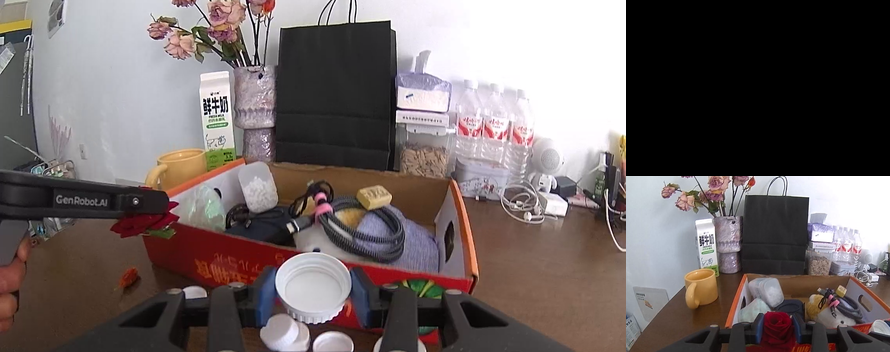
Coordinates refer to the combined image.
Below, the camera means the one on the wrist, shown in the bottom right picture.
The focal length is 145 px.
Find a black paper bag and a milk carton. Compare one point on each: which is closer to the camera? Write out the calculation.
Black paper bag: pixel (775, 233), depth ≈ 53.2 cm
Milk carton: pixel (706, 247), depth ≈ 47.7 cm
Comparison: 47.7 < 53.2
Answer: milk carton
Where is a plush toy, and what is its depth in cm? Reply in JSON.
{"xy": [828, 314], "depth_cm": 25.9}
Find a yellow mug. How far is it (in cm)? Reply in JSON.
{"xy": [701, 290], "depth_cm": 33.6}
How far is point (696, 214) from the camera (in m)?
0.561
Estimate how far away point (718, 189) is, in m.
0.373
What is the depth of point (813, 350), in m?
0.065
